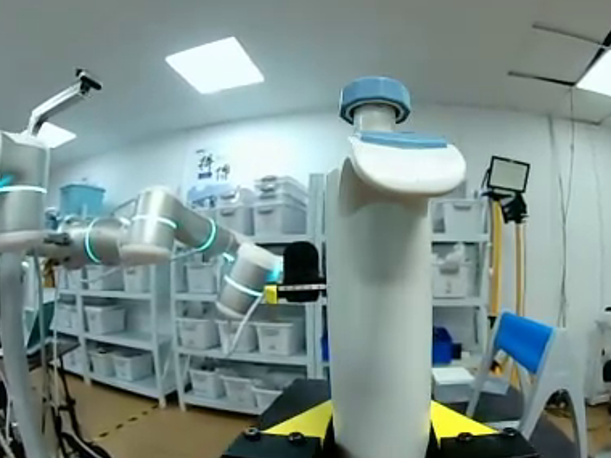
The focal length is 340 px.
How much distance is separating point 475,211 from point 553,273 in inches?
41.92

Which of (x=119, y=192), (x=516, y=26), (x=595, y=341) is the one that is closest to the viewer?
(x=516, y=26)

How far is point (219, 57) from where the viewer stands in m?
2.208

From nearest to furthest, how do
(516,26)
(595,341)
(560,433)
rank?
(560,433) → (516,26) → (595,341)

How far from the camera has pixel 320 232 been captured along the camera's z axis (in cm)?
226.9

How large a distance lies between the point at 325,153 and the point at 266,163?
555 mm

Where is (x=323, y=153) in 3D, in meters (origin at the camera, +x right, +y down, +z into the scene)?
(0.144, -0.664, 2.940)

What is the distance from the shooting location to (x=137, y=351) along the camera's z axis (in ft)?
9.782

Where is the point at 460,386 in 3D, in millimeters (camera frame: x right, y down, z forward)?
(389, 404, 737)

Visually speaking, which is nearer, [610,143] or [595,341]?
[595,341]

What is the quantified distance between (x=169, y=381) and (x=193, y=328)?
27.97 inches

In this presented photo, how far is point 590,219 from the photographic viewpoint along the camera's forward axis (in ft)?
7.243

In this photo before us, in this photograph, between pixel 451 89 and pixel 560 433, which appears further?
pixel 451 89

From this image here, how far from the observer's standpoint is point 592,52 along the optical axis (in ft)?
4.778

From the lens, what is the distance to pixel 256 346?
7.952ft

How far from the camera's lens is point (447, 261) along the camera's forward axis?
1898 mm

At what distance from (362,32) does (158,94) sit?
1.834 meters

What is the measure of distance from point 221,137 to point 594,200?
3592 mm

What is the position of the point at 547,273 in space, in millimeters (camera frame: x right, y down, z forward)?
(1962, 318, 2249)

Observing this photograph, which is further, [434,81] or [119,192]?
[119,192]

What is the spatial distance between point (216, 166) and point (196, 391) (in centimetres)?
204.2

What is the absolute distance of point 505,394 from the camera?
72.1 centimetres

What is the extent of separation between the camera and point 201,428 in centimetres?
209.7
